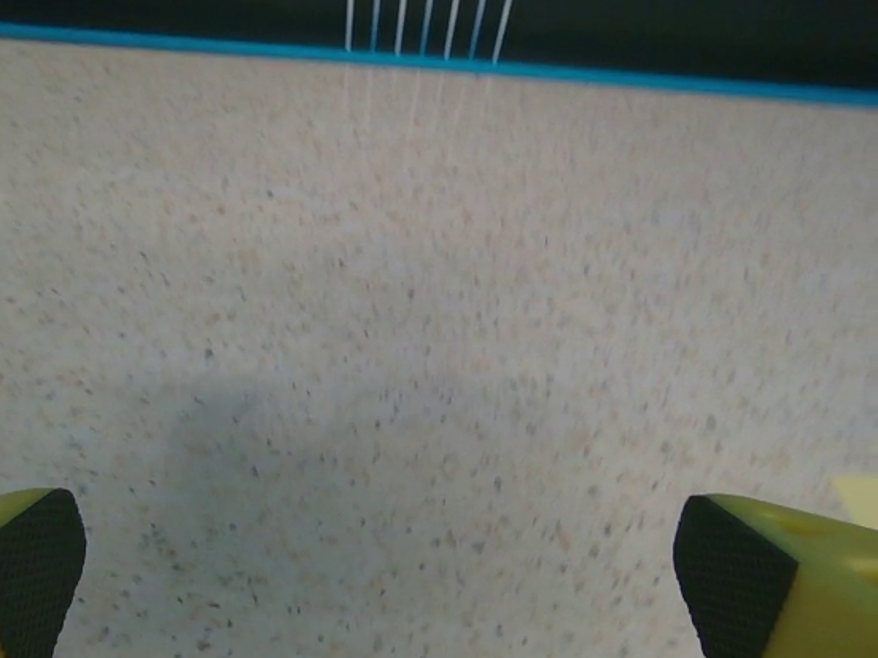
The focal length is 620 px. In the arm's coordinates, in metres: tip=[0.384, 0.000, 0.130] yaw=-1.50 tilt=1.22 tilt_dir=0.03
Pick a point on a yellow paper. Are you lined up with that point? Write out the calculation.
Yellow paper: at (858, 490)
Going straight down, the gripper lands: below the image
Error right in the image ~ 0.202 m
Error up in the image ~ 0.071 m
Image right, in the arm's axes = (cos(yaw), sin(yaw)) = (cos(-1.50), sin(-1.50)) = (0.071, -0.997)
Image up, in the arm's axes = (-sin(yaw), cos(yaw)) = (0.997, 0.071)
Move = error right * image right + error up * image up = 0.202 * (0.071, -0.997) + 0.071 * (0.997, 0.071) = (0.085, -0.196) m
Goal = tip + move = (0.384, 0.000) + (0.085, -0.196) = (0.469, -0.196) m
Distance to move = sqrt(0.085**2 + (-0.196)**2) = 0.214 m
Lined up (within 0.02 m)? 0.214 >= 0.02, so no
